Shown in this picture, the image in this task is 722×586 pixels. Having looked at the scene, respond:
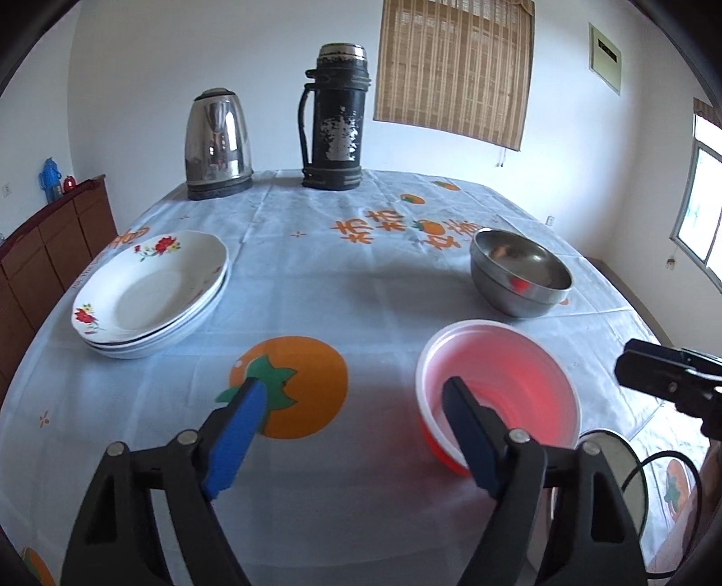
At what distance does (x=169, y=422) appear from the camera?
152mm

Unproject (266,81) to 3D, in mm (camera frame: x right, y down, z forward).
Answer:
(-546, -1423, 1231)

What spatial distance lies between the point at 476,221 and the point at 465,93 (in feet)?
5.523

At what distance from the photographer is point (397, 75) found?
1.309 meters

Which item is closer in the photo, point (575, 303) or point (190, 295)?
point (190, 295)

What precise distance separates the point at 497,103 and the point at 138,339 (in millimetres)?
2302

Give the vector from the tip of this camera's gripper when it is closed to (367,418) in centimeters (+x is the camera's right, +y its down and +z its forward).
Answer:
(1.0, 3.9, 4.4)

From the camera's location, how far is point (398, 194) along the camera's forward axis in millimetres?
562

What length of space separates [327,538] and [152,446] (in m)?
0.129

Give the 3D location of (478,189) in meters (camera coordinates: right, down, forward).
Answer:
(0.386, -0.368, 0.731)

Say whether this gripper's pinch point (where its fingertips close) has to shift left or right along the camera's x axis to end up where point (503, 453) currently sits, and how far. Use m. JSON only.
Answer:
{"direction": "right", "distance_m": 0.045}

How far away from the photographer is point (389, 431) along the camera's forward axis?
6.64 inches

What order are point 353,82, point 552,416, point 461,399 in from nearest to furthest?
point 461,399 → point 552,416 → point 353,82

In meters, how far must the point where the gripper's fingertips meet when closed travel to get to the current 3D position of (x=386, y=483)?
0.074

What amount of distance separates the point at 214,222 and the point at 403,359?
37.1cm

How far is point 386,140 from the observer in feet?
5.269

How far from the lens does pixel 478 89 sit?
1.337 meters

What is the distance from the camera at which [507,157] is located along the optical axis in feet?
5.486

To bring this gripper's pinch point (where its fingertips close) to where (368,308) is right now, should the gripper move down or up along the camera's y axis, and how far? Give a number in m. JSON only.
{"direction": "up", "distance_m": 0.035}

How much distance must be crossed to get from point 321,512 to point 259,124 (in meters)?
1.935

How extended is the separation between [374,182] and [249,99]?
4.634ft

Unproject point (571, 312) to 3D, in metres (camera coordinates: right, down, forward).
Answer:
(0.296, 0.006, 0.287)

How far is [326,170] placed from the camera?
0.519m

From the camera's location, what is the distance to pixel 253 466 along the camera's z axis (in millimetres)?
141

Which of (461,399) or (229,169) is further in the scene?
(229,169)

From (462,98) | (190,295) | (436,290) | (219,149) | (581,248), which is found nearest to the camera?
(190,295)

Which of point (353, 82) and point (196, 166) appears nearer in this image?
point (353, 82)
